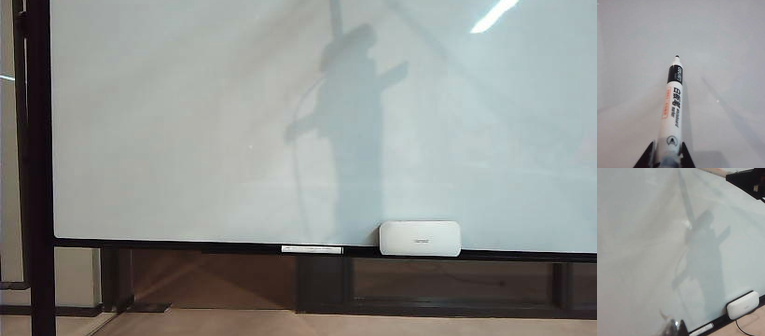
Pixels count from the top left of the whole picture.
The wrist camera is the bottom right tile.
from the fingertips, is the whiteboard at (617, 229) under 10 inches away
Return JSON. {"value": false}
